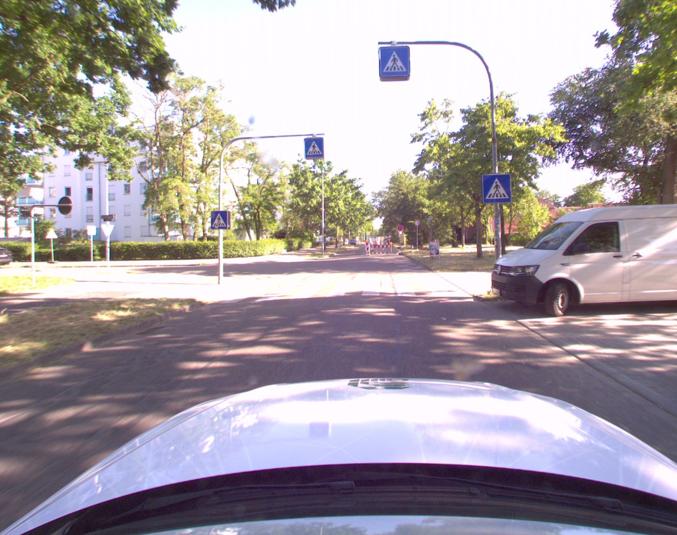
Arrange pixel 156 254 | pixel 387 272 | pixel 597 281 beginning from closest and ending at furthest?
pixel 597 281, pixel 387 272, pixel 156 254

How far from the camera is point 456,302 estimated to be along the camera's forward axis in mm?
8658

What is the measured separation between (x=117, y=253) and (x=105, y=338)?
3235 centimetres

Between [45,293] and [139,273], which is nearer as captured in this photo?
[45,293]

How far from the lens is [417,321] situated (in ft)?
21.9

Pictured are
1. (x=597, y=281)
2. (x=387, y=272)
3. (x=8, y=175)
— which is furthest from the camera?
(x=8, y=175)

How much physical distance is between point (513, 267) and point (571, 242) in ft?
7.38

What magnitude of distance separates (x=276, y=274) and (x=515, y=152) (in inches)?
583

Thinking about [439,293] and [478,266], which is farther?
[478,266]

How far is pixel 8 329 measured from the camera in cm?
717

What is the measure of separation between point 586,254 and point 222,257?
32.2 m

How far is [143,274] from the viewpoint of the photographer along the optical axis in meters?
20.5

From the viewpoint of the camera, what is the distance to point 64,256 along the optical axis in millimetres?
36597

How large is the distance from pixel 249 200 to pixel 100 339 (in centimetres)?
3962

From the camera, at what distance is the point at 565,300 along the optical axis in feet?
22.7

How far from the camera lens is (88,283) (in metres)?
15.5

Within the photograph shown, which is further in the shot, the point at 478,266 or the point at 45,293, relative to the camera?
the point at 478,266

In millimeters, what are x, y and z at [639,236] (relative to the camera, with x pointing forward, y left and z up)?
(6596, -5839, 572)

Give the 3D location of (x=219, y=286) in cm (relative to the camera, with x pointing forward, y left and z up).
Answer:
(1448, 438, -64)

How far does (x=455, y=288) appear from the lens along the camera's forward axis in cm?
1107

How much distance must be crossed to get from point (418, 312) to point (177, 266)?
22.9 m

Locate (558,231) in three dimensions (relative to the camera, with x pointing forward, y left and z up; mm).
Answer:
(7202, -4566, 735)

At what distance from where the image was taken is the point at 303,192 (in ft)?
140
